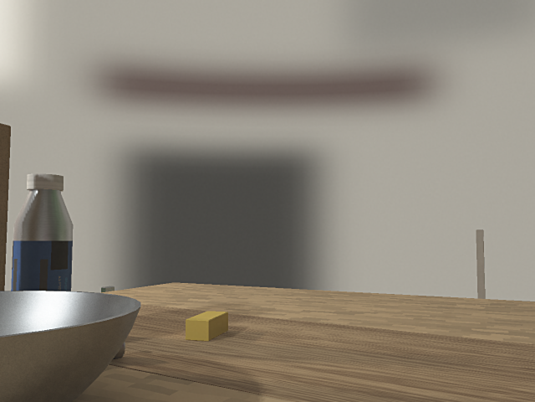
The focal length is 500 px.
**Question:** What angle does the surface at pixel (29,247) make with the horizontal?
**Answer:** Approx. 90 degrees

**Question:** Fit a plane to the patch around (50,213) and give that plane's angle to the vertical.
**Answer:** Approx. 22 degrees

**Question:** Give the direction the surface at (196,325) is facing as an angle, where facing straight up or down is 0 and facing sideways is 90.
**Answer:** Approx. 90 degrees

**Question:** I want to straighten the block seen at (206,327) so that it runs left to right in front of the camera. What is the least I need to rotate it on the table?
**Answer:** Approx. 75 degrees

